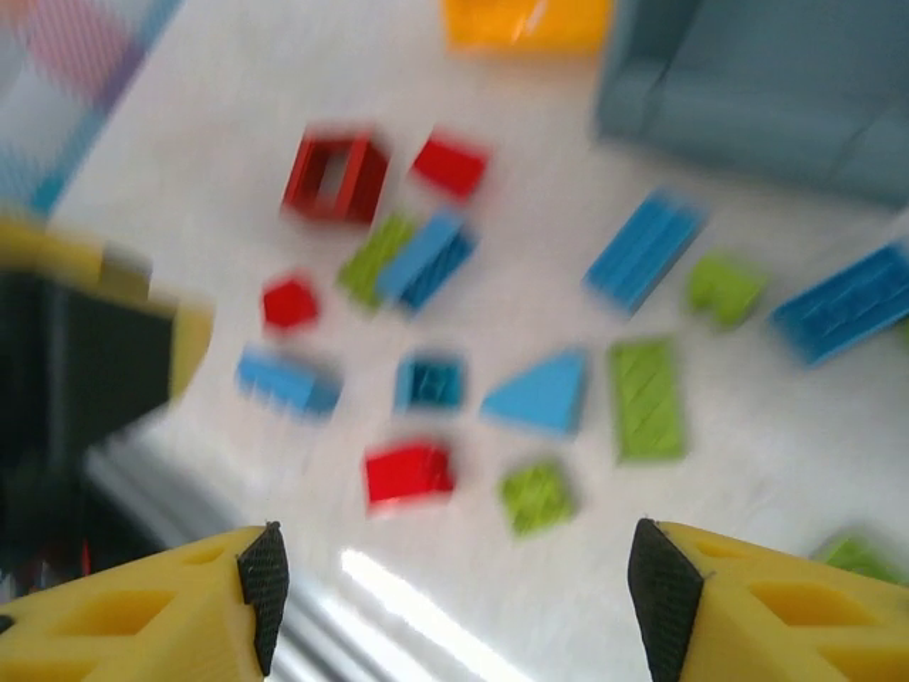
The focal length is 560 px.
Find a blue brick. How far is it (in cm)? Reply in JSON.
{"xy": [862, 299], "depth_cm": 25.6}
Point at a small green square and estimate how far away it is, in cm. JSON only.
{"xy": [534, 493], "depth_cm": 29.0}
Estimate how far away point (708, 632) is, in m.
0.067
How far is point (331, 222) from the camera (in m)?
0.390
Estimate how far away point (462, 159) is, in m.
0.358
